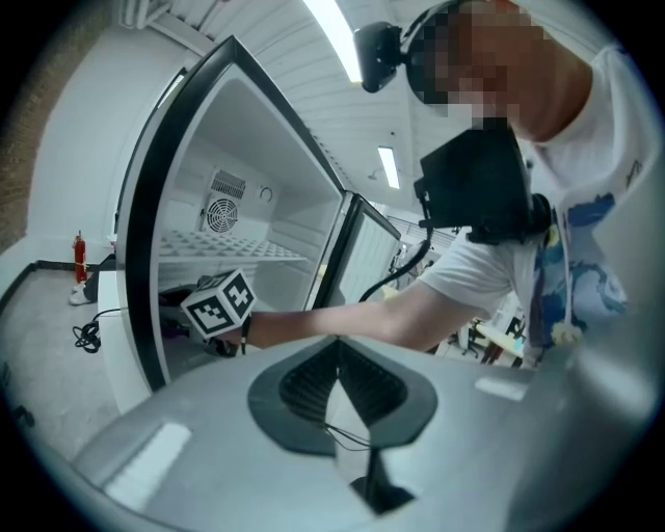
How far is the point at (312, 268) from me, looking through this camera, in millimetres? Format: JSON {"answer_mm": 405}
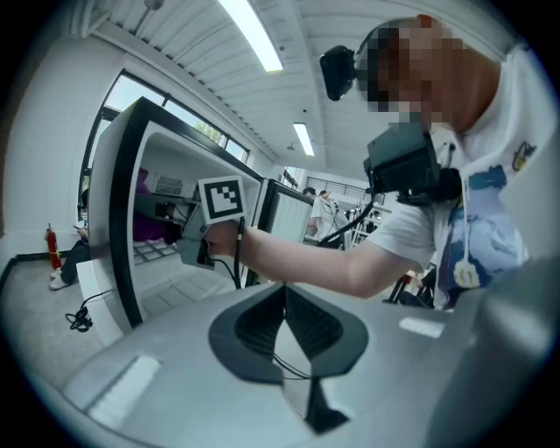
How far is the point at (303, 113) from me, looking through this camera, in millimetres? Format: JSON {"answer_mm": 1869}
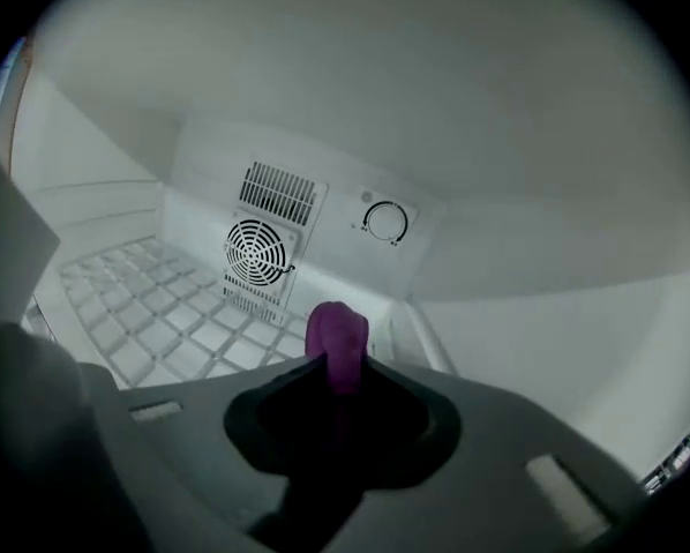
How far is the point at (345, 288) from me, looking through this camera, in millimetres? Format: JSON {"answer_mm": 194}
